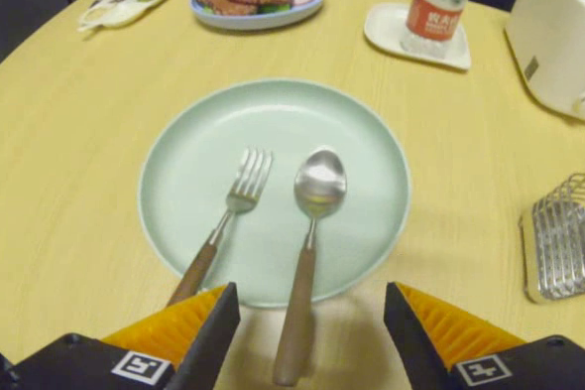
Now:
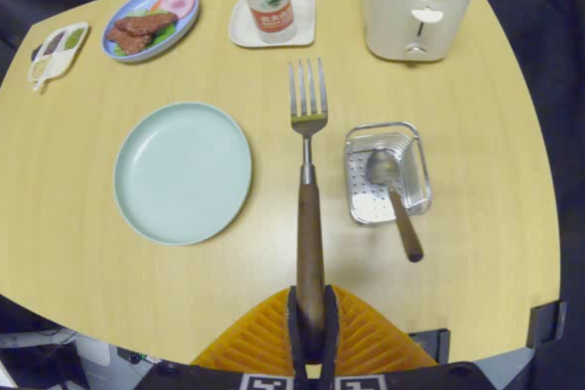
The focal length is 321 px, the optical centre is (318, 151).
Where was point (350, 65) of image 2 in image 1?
[512, 102]
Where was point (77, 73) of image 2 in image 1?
[143, 28]
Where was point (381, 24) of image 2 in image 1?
[564, 60]
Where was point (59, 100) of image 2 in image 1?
[103, 50]
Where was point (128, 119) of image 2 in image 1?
[195, 90]
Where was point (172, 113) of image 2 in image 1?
[277, 92]
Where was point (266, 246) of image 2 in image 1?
hidden
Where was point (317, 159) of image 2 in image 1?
[489, 207]
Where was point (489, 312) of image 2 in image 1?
out of view
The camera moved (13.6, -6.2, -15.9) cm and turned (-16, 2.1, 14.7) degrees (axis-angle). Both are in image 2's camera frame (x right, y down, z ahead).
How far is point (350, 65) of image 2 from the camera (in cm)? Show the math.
In image 1: (512, 102)
Lens distortion: too large to triangulate
Depth by eye ≈ 45.3 cm
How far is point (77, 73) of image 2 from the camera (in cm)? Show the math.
In image 1: (143, 28)
Lens distortion: too large to triangulate
Depth by eye ≈ 48.7 cm
